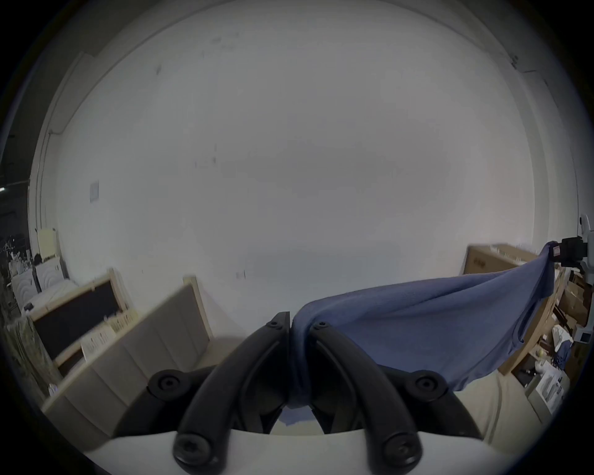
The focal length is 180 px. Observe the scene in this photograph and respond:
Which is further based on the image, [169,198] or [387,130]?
[169,198]

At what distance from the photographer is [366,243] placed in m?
0.756

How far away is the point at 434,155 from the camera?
650mm

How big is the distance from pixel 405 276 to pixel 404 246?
6.40 inches

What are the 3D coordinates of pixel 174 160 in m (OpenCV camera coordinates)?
(-0.645, -0.412, 0.720)

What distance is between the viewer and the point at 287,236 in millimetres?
766

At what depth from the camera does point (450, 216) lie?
2.307ft

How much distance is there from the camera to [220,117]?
67.5 cm

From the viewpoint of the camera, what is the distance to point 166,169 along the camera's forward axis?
2.399ft

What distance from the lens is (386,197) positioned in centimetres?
71.2

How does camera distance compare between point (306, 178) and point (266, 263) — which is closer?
point (306, 178)

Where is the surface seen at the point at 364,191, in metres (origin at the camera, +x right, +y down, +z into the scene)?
(0.293, -0.202, 0.714)

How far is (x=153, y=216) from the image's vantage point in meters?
0.780

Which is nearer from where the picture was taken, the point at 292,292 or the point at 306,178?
the point at 306,178

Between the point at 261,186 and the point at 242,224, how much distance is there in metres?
0.191

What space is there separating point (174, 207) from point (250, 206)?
17.11 inches

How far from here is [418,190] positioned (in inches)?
27.33

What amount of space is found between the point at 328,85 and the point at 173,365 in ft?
4.749

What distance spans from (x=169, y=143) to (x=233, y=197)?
0.529 metres

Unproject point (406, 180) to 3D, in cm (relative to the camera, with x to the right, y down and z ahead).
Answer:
(51.1, -27.0, 69.0)

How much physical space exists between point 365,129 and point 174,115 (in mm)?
1028
